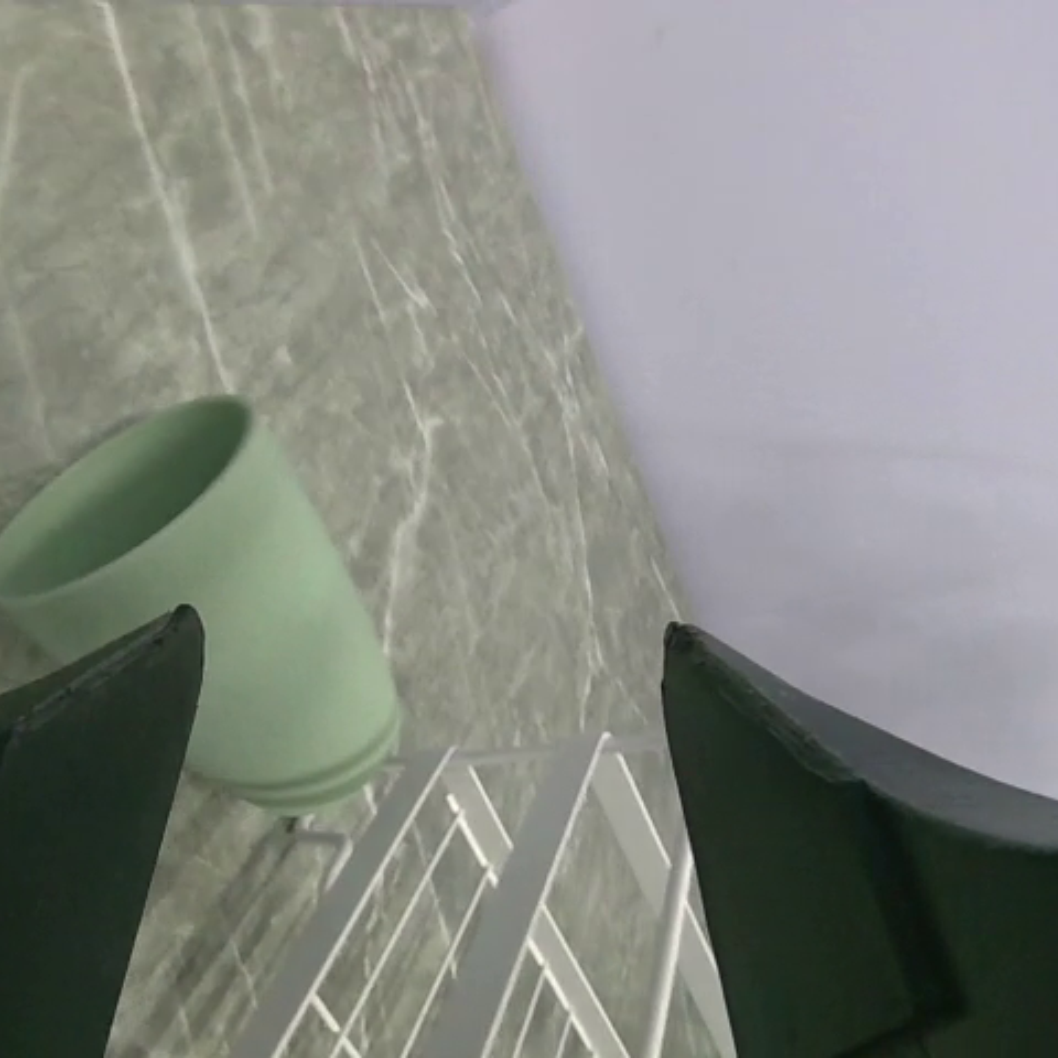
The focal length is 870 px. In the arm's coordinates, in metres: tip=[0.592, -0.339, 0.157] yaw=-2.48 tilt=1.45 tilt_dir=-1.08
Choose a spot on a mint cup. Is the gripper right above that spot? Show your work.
Mint cup: at (243, 549)
Where the gripper would land: (9, 735)
Gap right in the picture ≈ 0.004 m
Gap up in the picture ≈ 0.035 m
Picture right, in the arm's axes = (cos(yaw), sin(yaw)) = (cos(-2.48), sin(-2.48)) = (-0.789, -0.614)
Picture up, in the arm's axes = (-sin(yaw), cos(yaw)) = (0.614, -0.789)
Move = gap right · picture right + gap up · picture up = 0.004 · (-0.789, -0.614) + 0.035 · (0.614, -0.789) = (0.018, -0.030) m
Goal = tip + move = (0.592, -0.339) + (0.018, -0.030) = (0.610, -0.369) m
Distance to move = √(0.018² + (-0.030)²) = 0.035 m
Lined up (within 0.02 m)? 0.035 ≥ 0.02, so no
